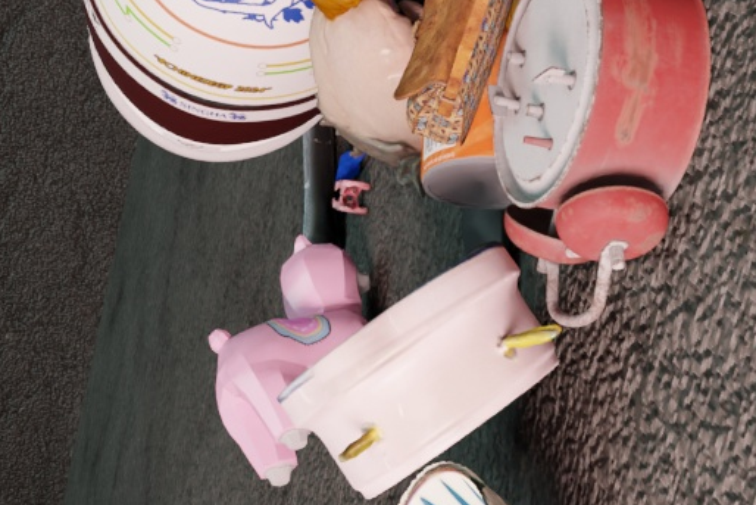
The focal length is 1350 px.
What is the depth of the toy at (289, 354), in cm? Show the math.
Edges: (344, 251), (246, 458)
Real size: about 14.5 cm
Apparent size = sqrt((344 - 246)^2 + (458 - 251)^2) = 229 px
Depth = focal length * real size / apparent size = 1350 * 14.5 / 229 = 85.5 cm
